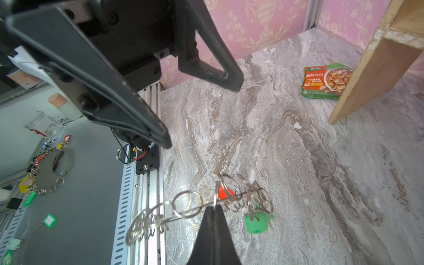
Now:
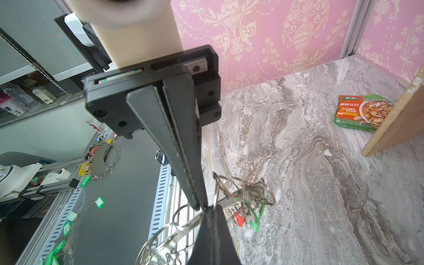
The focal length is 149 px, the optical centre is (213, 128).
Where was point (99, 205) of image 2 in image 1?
[49, 224]
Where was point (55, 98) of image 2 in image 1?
out of view
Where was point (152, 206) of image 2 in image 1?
[116, 212]
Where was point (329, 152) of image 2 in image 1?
[299, 125]
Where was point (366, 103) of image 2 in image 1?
[330, 72]
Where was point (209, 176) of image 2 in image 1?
[179, 168]
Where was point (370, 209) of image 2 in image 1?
[339, 175]
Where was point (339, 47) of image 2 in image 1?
[302, 20]
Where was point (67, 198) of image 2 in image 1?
[6, 223]
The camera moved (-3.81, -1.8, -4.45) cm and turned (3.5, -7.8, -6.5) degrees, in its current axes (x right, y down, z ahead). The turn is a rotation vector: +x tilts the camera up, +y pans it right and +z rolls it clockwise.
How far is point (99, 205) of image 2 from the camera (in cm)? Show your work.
In image 1: (49, 224)
Lens distortion: small, but non-square pixels can throw off triangulation
Depth by eye ≈ 50.9 cm
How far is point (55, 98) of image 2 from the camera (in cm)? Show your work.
In image 1: out of view, so can't triangulate
Depth by eye ≈ 88.1 cm
